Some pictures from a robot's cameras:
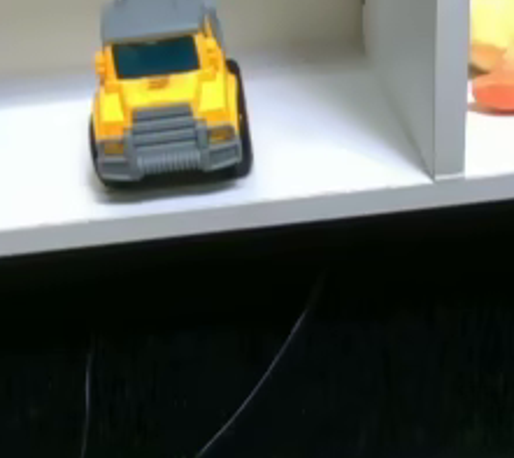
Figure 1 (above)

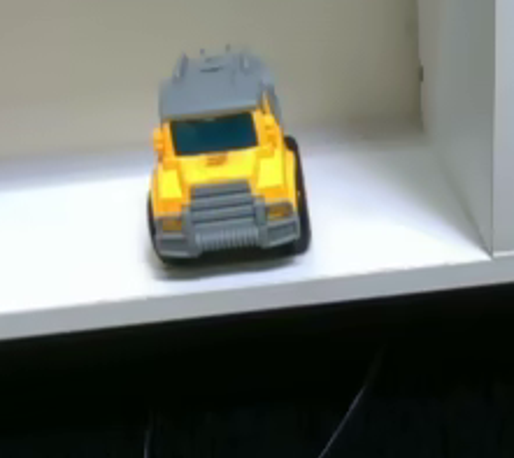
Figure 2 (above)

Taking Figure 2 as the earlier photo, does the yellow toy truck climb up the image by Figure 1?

Yes.

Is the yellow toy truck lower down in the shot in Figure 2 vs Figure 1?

Yes.

